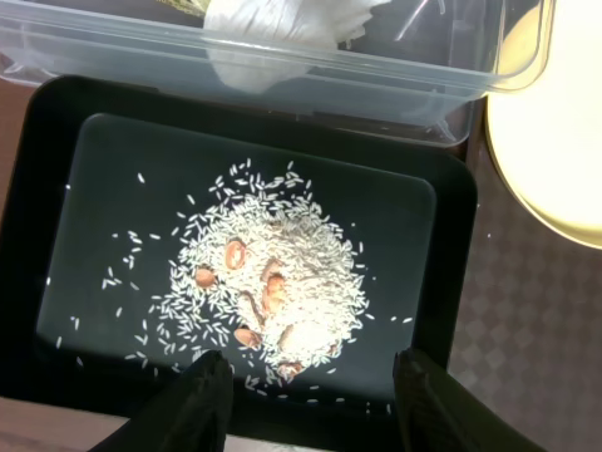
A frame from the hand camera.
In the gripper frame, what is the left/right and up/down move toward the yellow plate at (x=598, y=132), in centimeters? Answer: 21.0 cm right / 0.5 cm up
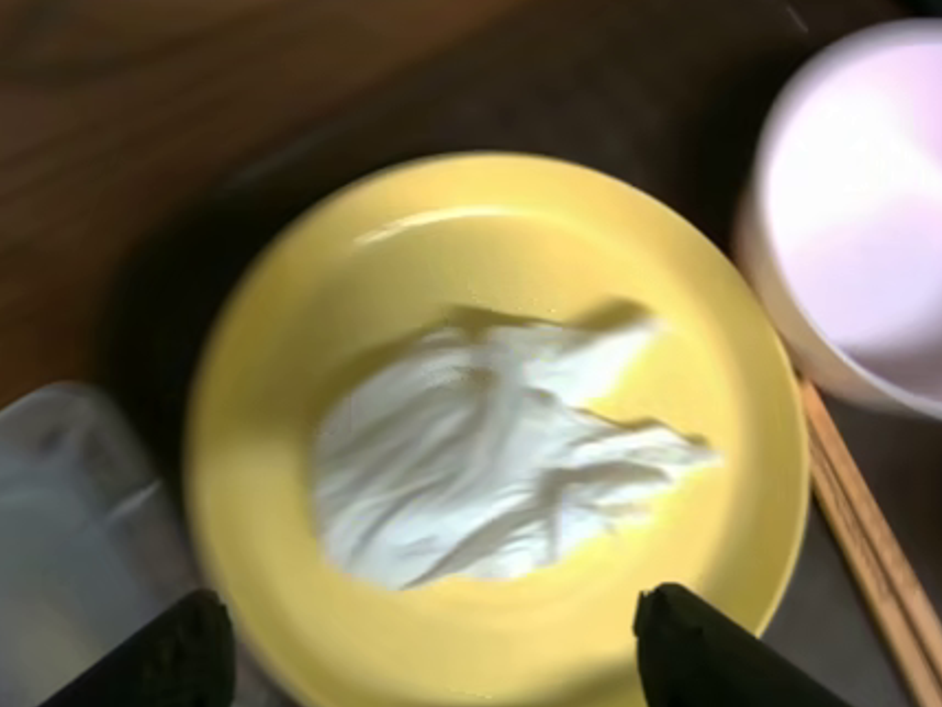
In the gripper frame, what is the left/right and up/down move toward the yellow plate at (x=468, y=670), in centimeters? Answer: 1.3 cm right / 10.4 cm down
